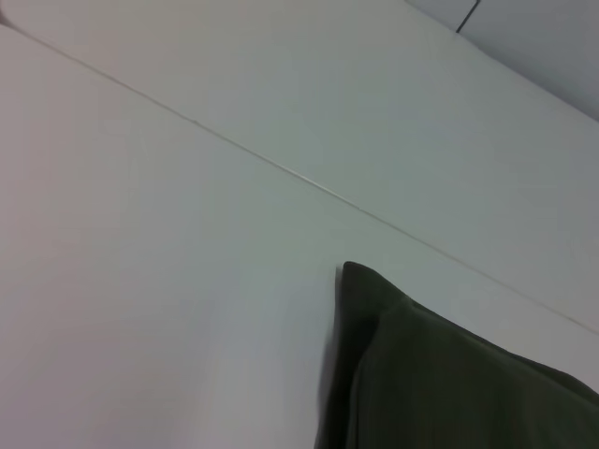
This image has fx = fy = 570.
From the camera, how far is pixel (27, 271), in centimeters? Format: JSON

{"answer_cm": 21.1}

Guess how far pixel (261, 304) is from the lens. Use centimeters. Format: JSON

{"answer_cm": 25.6}

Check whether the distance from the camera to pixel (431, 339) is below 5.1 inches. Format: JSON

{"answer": false}

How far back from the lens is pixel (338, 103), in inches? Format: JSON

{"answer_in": 18.4}

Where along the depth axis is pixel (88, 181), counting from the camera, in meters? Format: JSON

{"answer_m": 0.260}

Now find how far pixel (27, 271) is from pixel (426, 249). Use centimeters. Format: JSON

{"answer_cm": 23.6}

